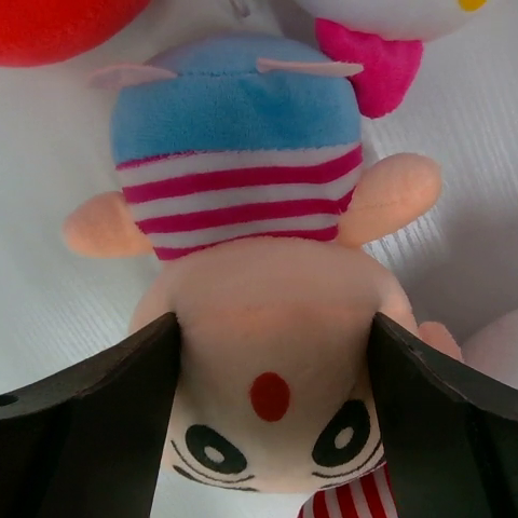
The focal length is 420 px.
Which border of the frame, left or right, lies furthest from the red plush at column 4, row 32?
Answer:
right
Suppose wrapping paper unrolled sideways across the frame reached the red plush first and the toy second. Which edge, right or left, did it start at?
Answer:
left
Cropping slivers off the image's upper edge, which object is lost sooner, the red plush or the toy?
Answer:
the red plush
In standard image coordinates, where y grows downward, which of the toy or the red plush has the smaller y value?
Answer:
the red plush
